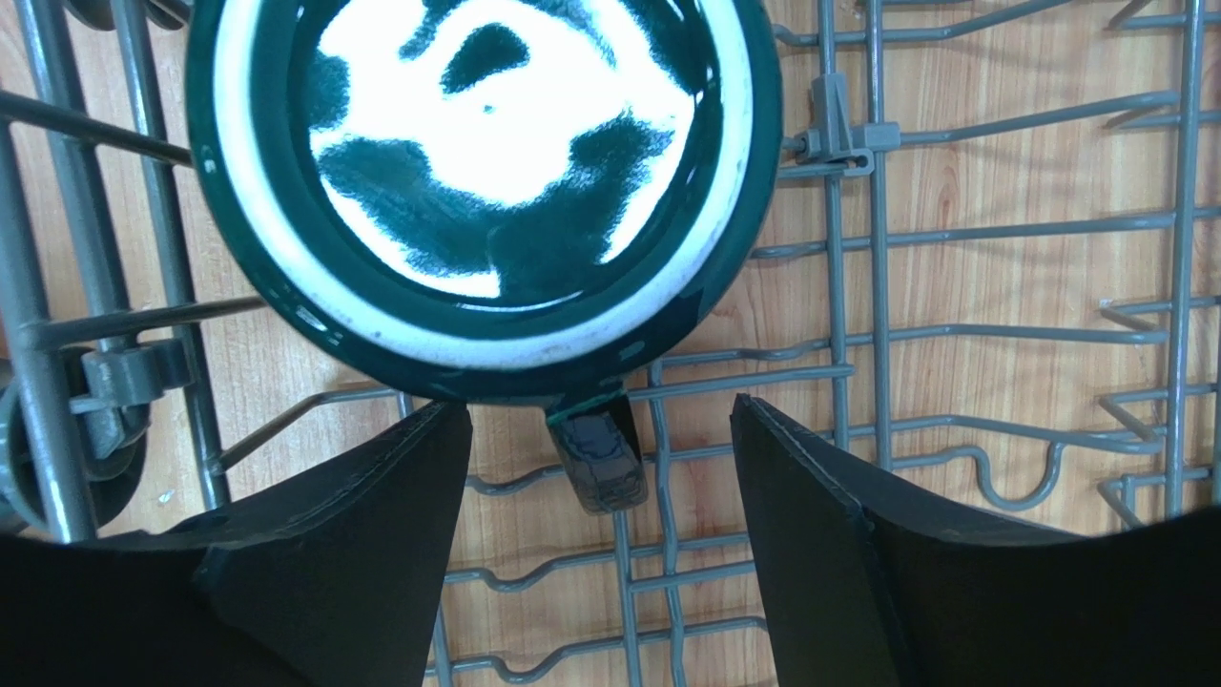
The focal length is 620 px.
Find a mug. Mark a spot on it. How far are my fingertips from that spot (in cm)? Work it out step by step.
Where the fingertips would meet: pixel (600, 412), depth: about 14.9 cm
Mug: pixel (485, 163), depth: about 8.3 cm
Forward = object depth - fingertip depth = 8.3 - 14.9 = -6.6 cm
Right of the fingertips: about -1.5 cm
Down from the fingertips: about -4.1 cm
Straight-line distance = sqrt(forward^2 + right^2 + down^2) = sqrt((-6.6)^2 + (-1.5)^2 + (-4.1)^2) = 7.9 cm
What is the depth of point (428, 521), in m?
0.116
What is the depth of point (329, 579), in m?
0.076
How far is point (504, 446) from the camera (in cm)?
18.2
